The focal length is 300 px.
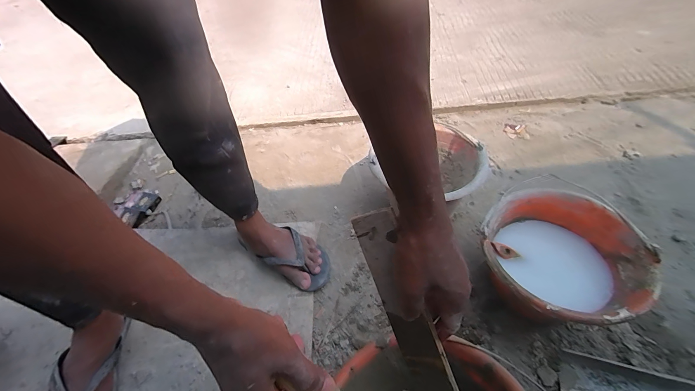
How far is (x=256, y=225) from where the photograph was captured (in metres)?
0.639

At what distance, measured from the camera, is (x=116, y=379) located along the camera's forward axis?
0.512 m

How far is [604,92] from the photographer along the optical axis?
994 mm

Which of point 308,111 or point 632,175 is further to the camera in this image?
point 308,111

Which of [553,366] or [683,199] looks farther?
[683,199]

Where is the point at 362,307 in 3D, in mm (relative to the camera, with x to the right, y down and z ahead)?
(31, 226, 603)

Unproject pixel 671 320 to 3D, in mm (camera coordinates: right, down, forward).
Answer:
(592, 229, 547)

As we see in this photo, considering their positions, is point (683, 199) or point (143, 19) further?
point (683, 199)

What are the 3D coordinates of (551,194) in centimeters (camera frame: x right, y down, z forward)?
(39.2, -0.3, 57.4)

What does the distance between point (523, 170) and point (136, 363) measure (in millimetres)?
961

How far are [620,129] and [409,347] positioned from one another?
98.3 cm

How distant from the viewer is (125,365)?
1.739ft

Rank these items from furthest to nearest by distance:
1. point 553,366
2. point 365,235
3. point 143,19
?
1. point 553,366
2. point 143,19
3. point 365,235

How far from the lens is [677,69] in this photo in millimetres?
1034

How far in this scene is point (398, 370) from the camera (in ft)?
1.406

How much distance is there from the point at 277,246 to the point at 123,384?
34.1 cm

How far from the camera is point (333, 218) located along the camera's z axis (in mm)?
752

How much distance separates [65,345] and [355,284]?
0.563 meters

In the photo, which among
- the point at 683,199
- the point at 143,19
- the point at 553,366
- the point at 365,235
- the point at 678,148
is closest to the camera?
the point at 365,235

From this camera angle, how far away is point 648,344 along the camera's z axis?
1.699ft

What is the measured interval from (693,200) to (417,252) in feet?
2.872

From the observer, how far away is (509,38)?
1.254 metres

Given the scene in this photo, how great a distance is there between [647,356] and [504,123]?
0.665 meters
